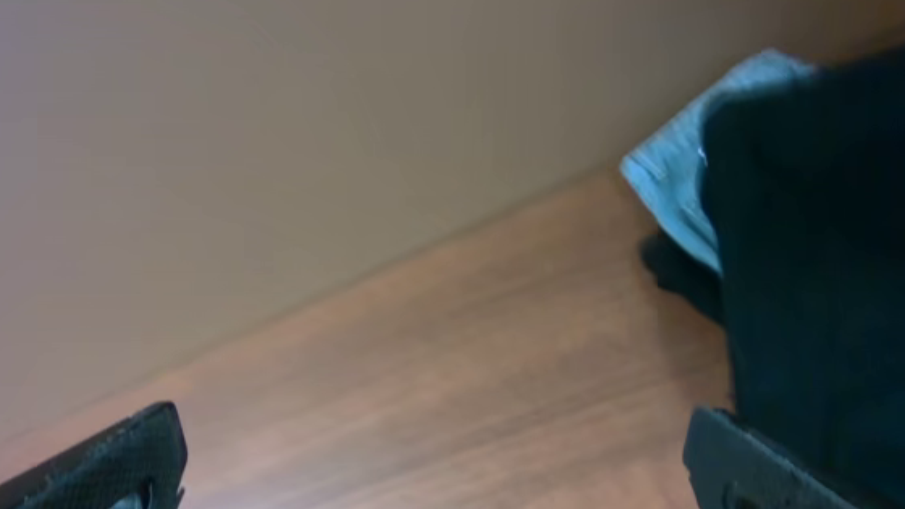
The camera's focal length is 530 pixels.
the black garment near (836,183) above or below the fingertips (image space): above
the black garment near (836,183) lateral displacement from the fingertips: 26.7 cm right
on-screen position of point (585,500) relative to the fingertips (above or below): below
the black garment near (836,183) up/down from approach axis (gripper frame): 4.2 cm down
